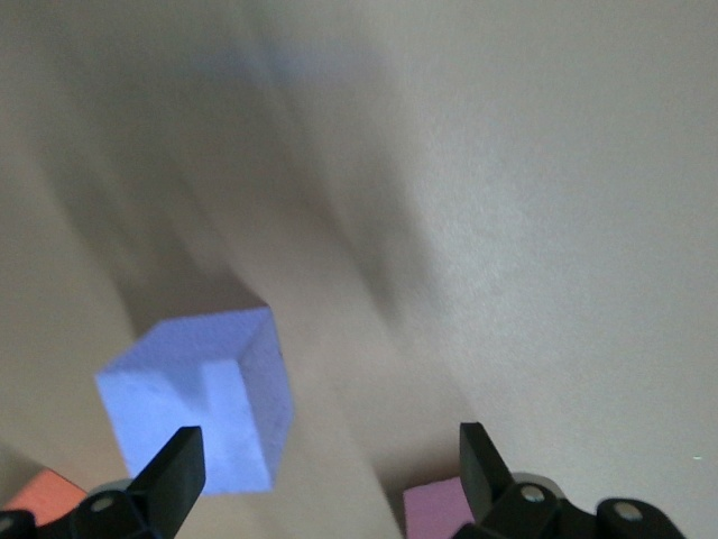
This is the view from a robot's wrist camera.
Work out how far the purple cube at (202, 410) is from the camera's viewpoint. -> Approx. 16.9 cm.
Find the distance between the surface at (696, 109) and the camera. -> Approx. 19.0 cm.
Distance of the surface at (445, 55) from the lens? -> Approx. 18.6 cm.
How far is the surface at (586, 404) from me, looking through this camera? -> Approx. 23.2 cm.
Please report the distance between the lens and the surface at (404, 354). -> Approx. 22.6 cm.
